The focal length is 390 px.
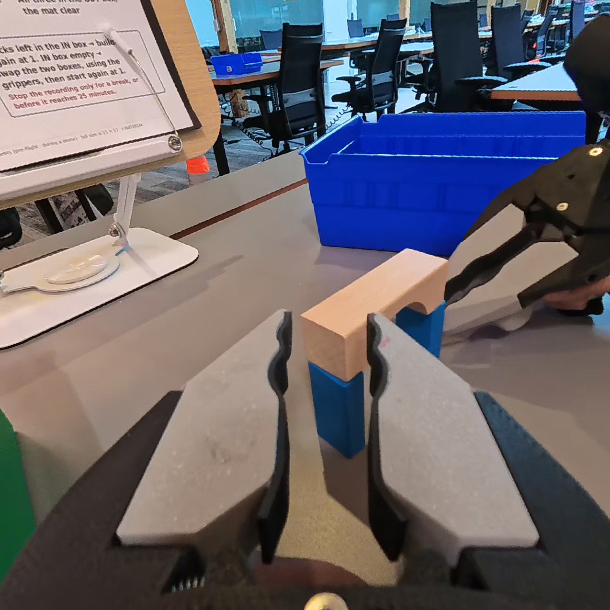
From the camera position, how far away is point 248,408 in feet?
0.287

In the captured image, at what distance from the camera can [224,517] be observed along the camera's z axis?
0.063 m

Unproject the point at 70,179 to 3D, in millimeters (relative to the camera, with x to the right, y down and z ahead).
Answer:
(-181, -94, 332)

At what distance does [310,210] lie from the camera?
1.856ft

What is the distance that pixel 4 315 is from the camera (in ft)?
1.292

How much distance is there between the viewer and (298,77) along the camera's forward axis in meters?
3.006

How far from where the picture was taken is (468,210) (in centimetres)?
37.2

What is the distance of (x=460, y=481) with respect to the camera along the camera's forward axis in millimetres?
67

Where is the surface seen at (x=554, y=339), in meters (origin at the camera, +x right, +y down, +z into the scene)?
(0.195, 0.028, 0.283)

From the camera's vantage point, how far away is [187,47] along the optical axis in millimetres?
402

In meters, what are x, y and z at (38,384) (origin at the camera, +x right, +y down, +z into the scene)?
(-0.201, 0.064, 0.306)

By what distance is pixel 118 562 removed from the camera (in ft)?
0.188

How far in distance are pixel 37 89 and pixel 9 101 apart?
0.023 meters
